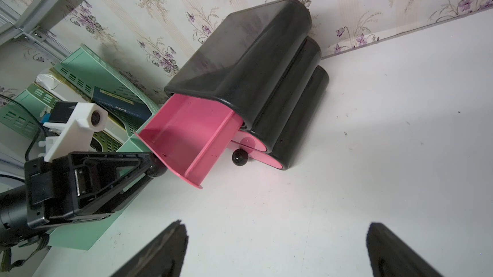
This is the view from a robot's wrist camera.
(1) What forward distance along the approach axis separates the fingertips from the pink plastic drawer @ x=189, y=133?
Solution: Close to 19.9 cm.
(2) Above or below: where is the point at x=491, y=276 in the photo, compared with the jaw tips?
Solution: In the photo, the point at x=491, y=276 is below the jaw tips.
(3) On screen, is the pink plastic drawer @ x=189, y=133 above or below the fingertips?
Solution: The pink plastic drawer @ x=189, y=133 appears above the fingertips in the 2D image.
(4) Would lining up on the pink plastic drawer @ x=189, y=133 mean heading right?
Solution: No
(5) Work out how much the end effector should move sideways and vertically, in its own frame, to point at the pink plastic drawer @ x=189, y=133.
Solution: You'd move 13.2 cm to the left and 6.0 cm down.
